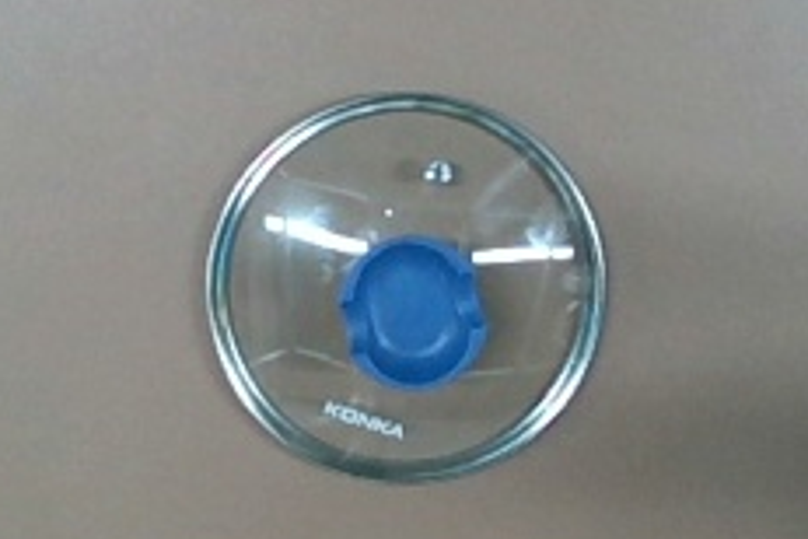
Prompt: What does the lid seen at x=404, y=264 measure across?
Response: approximately 0.174 metres

